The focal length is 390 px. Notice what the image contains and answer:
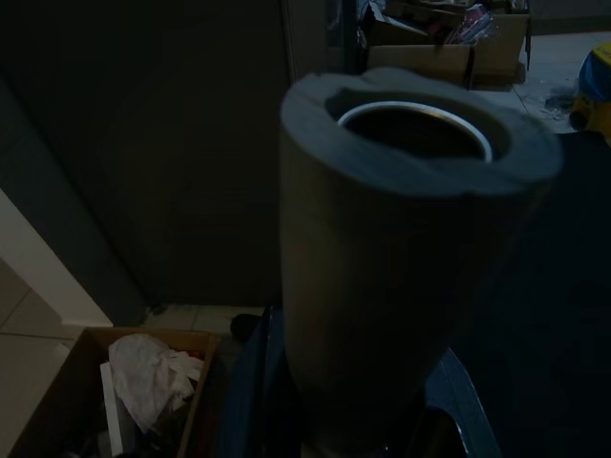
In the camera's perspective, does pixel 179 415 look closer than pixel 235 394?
No

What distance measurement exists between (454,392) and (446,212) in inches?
1.63

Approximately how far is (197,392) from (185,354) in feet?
0.476

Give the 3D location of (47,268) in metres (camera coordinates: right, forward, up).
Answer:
(-0.532, 0.793, -0.083)

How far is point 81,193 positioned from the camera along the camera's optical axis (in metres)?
0.790

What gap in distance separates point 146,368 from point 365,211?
88.4 centimetres

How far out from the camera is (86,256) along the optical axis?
0.835 meters

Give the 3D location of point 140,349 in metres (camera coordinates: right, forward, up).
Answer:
(-0.350, 0.817, -0.257)

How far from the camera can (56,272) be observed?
2.624 ft

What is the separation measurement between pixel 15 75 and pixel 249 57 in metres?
0.383

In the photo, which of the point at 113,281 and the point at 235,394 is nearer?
the point at 235,394

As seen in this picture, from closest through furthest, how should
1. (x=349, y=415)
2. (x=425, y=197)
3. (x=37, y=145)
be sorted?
1. (x=425, y=197)
2. (x=349, y=415)
3. (x=37, y=145)

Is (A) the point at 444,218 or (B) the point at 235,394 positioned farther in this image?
(B) the point at 235,394

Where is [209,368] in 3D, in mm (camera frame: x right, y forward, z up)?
(-190, 756, -274)

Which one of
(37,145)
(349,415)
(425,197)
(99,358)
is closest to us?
(425,197)

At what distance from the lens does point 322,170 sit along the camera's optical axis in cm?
4.8

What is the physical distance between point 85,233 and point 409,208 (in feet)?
3.021

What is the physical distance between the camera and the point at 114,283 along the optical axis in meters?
0.929

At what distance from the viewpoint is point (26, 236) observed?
722 millimetres

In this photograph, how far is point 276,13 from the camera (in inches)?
19.71

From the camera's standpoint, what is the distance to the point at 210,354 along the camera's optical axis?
767 millimetres

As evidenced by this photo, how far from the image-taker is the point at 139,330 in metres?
0.845
